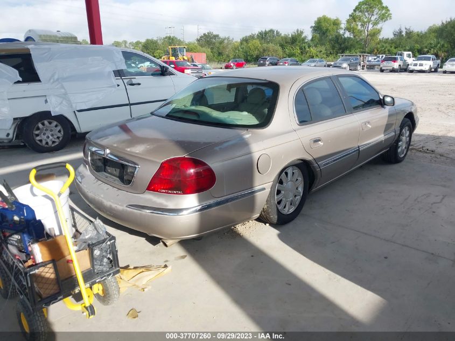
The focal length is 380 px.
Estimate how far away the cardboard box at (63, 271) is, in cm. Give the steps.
Edge pixels: (34, 284), (90, 259)
Actual size ≈ 36.7 cm
Apparent size = √((90 − 34)² + (284 − 259)²) = 61 px
Depth = focal length × actual size / apparent size = 380 × 36.7 / 61 = 228.6 cm
